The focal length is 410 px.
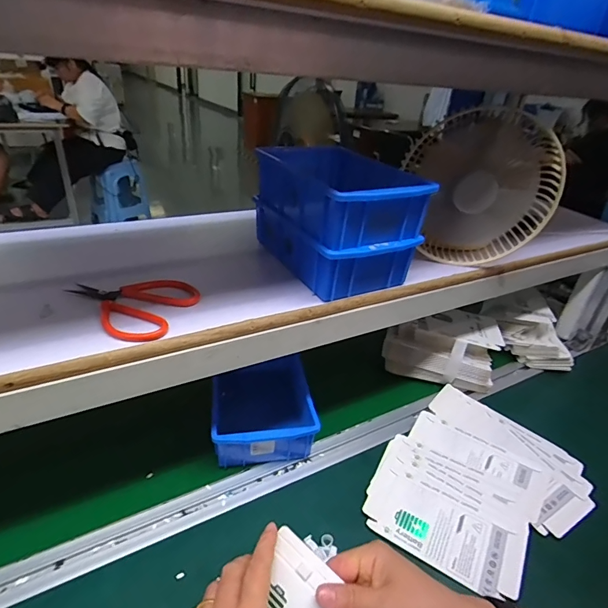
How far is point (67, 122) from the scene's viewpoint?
234.4 centimetres

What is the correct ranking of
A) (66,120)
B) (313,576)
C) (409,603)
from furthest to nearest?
(66,120) > (313,576) > (409,603)

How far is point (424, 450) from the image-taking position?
0.548 m

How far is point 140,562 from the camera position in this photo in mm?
408

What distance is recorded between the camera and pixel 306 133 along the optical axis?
3.892ft

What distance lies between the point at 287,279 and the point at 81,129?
2510 millimetres

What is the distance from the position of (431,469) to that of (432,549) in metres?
0.097

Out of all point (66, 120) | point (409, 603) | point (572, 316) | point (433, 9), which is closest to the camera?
point (433, 9)

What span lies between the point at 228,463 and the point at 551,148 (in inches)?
21.51

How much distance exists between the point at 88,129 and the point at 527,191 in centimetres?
260.3

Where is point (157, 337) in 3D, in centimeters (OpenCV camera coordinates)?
(-13.3, 3.0, 36.7)

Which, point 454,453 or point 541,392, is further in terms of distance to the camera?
point 541,392

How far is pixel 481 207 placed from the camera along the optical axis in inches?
20.73

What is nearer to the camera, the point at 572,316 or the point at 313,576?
the point at 313,576

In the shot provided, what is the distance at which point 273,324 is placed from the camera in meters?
0.414

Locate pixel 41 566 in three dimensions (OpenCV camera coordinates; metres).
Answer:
(-0.265, 0.265, 0.408)

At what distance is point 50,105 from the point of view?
7.605 ft

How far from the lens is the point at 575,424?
2.232 feet

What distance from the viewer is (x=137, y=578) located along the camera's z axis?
39.6 centimetres

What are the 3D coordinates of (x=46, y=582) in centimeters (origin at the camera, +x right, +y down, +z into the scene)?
(-24.8, 26.8, 38.9)

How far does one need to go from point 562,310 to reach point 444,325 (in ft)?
1.145

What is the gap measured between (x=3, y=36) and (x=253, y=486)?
0.475 metres
